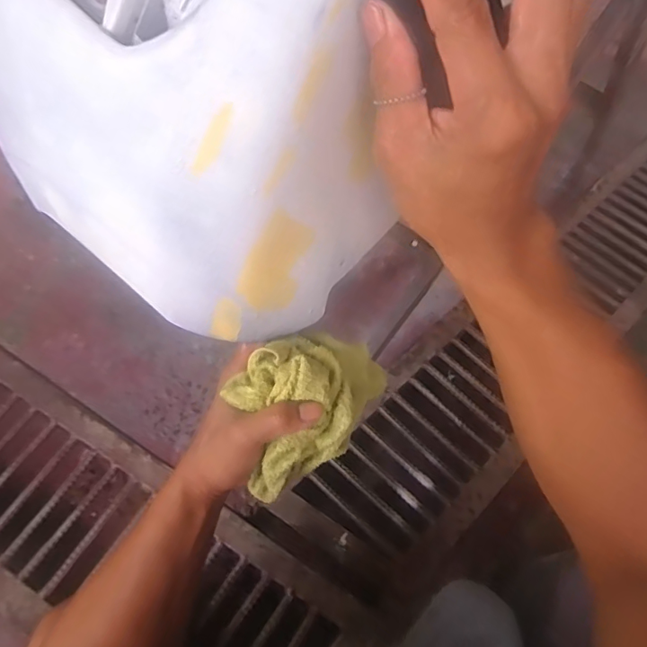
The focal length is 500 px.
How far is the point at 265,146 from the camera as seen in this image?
259 mm

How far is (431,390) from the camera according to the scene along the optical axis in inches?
43.01

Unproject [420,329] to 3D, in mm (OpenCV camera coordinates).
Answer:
(217, 13, 1126)

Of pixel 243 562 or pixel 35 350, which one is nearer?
pixel 243 562

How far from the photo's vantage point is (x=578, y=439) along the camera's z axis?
291 millimetres

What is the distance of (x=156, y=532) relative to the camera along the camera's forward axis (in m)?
0.379

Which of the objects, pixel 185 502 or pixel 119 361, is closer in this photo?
pixel 185 502

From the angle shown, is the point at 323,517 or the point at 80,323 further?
the point at 80,323

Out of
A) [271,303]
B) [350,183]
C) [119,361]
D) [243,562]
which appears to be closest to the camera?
[350,183]

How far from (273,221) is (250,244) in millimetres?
21

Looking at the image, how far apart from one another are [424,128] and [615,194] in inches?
57.51

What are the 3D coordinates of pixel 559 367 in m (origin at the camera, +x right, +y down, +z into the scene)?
(0.128, 0.024, 0.275)

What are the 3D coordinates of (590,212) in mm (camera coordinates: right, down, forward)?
(733, -304, 1384)

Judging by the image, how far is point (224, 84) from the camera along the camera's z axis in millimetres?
240

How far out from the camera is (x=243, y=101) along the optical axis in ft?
0.802

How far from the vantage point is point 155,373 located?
103.7 cm

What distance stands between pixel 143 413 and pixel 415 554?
1.917 feet

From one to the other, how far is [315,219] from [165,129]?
0.320 feet

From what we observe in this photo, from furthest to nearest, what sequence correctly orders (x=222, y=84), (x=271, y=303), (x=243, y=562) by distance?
1. (x=243, y=562)
2. (x=271, y=303)
3. (x=222, y=84)

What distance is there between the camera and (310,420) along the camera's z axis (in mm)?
355

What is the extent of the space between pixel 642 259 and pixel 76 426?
139.3 centimetres

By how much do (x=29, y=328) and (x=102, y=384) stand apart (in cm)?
22.1

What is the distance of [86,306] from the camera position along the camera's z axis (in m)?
1.141
